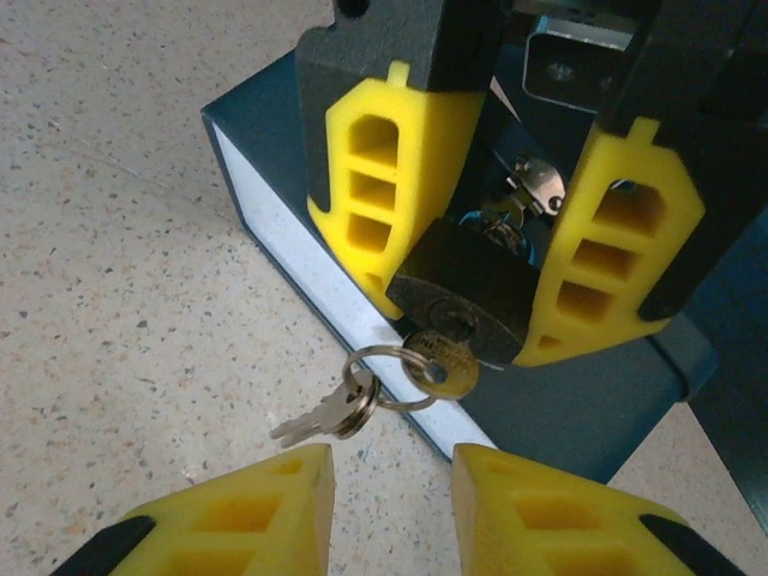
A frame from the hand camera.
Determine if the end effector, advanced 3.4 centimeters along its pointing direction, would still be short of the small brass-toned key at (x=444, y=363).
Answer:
No.
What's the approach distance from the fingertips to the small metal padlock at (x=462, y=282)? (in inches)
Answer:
0.7 inches.
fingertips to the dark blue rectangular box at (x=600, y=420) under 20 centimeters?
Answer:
Yes.
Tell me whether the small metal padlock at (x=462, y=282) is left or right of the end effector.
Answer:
Right.
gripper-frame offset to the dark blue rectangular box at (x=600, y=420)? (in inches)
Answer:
Right 2.6 inches, down 1.2 inches, forward 1.9 inches.
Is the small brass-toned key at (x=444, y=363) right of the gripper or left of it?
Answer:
Right.
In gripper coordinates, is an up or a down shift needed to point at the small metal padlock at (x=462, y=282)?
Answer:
Up.
